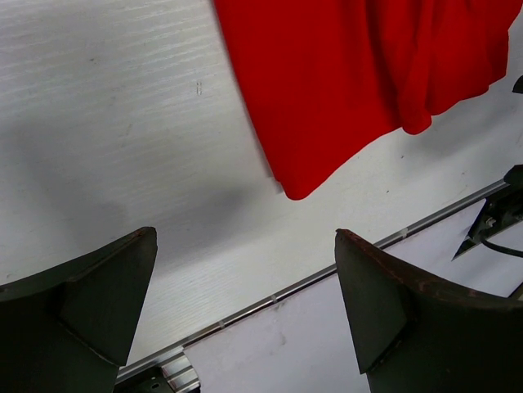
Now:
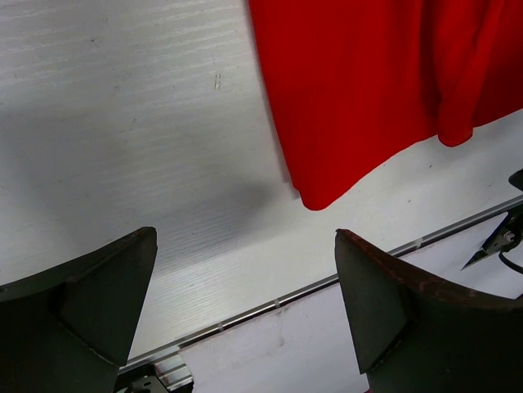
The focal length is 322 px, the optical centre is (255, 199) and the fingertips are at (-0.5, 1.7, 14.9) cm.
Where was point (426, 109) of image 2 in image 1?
[387, 103]
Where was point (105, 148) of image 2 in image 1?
[106, 152]
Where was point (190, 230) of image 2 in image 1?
[186, 227]
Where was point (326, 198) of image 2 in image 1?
[306, 188]
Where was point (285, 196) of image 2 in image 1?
[270, 190]
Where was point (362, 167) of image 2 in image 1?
[336, 159]
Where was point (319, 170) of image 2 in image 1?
[297, 163]
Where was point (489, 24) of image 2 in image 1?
[425, 25]
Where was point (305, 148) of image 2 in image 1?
[282, 143]
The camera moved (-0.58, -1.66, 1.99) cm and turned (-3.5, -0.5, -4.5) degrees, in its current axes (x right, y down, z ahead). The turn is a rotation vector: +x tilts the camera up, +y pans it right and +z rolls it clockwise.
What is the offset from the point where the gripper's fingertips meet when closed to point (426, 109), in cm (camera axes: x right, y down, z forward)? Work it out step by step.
Same point in image 1: (387, 103)
Lens distortion: small
Corrected for the turn = (387, 103) rotated by (3.5, 0.5, 4.5) degrees = (401, 92)
Parallax in x = 401 − 426 = -25 px
Pixels from centre = 401 − 255 = 146 px
Depth = (focal length × move right − pixels from centre × move ahead) / parallax = (322 × (-0.58) − 146 × 1.99) / (-25) = (-186.76 − 290.54) / (-25) = -477.3 / (-25) = 19.1 cm
Right of the camera ≈ 10.3 cm
Down from the camera ≈ -5.4 cm
From the fingertips = (right, down, depth) − fingertips = (10.3, -5.4, 19.1) − (-0.5, 1.7, 14.9) = (10.8, -7.1, 4.2) cm
Between the fingers? no
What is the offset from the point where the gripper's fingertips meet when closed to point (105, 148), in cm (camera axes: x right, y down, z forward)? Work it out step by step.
Same point in image 1: (106, 152)
Lens distortion: small
Corrected for the turn = (106, 152) rotated by (3.5, 0.5, 4.5) degrees = (113, 120)
Parallax in y = 120 − 148 = -28 px
Pixels from centre = 120 − 199 = -79 px
Depth = (focal length × move down − pixels from centre × move ahead) / parallax = (322 × (-1.66) − (-79) × 1.99) / (-28) = (-534.52 − (-157.21)) / (-28) = -377.31 / (-28) = 13.5 cm
Right of the camera = (x − centre x) × depth / focal length = (105 − 255) × 13.5 / 322 = -6.3 cm
Down from the camera = (y − centre y) × depth / focal length = (148 − 199) × 13.5 / 322 = -2.1 cm
From the fingertips = (right, down, depth) − fingertips = (-6.3, -2.1, 13.5) − (-0.5, 1.7, 14.9) = (-5.8, -3.8, -1.4) cm
Between the fingers? no
